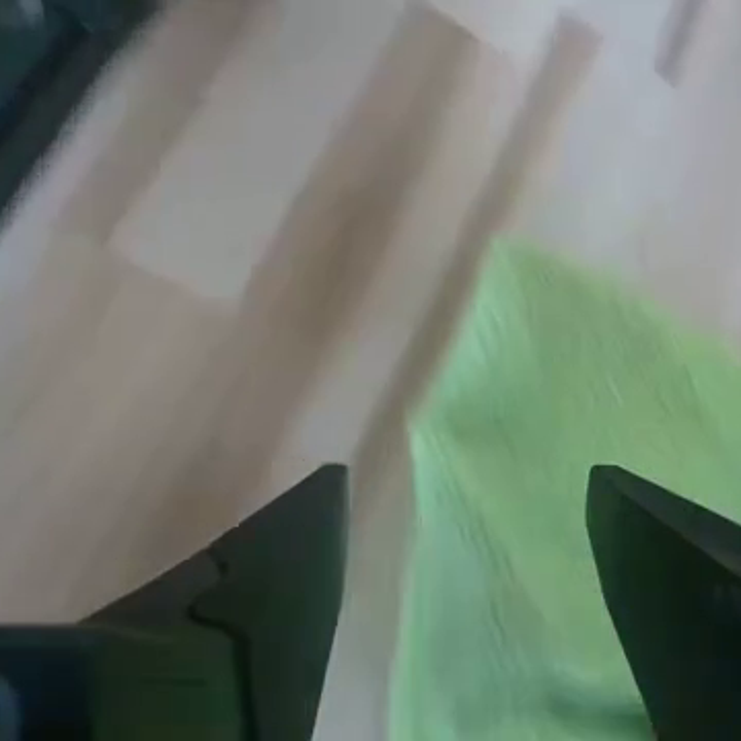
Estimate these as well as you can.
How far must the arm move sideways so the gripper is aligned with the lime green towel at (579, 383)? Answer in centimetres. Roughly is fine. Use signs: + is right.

+4

